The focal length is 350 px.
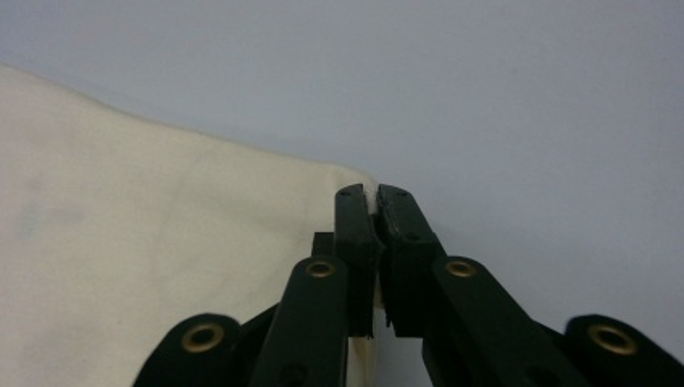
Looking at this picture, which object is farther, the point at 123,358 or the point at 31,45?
the point at 31,45

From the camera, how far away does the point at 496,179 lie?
155mm

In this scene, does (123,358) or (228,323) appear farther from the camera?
(123,358)

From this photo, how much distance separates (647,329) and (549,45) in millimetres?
157

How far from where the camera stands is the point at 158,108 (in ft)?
0.543

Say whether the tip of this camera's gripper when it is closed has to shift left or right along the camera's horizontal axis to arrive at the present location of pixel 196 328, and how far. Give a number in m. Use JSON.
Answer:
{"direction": "left", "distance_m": 0.035}

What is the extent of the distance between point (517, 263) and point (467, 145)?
0.188 ft

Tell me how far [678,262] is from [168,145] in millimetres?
217

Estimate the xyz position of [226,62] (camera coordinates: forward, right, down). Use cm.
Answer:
(18.4, -6.0, -6.9)

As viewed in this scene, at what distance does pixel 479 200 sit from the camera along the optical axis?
0.488 feet

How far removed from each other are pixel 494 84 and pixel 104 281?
0.197 m

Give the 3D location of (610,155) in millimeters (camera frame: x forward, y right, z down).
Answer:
(165, 127, -18)

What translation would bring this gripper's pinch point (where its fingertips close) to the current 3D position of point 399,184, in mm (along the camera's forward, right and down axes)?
(38, 16, -10)

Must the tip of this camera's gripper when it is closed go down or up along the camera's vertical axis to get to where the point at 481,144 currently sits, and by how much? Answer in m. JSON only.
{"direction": "up", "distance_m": 0.029}

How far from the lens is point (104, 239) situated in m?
0.132

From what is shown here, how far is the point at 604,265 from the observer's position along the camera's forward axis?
13.9 centimetres

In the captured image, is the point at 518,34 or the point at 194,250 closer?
the point at 194,250

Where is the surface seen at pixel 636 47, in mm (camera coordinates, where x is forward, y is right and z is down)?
(209, 177, -87)

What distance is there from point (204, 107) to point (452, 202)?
0.403ft

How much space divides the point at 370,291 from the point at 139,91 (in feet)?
0.513

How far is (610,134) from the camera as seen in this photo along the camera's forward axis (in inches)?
6.77

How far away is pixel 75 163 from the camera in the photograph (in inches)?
5.97

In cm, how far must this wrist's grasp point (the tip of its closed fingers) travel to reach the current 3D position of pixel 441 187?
5.2

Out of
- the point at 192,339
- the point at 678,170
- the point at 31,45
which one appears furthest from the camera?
the point at 31,45

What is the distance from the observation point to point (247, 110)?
16.7cm

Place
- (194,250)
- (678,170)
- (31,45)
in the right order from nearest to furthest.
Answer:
1. (194,250)
2. (678,170)
3. (31,45)

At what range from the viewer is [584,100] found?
183mm
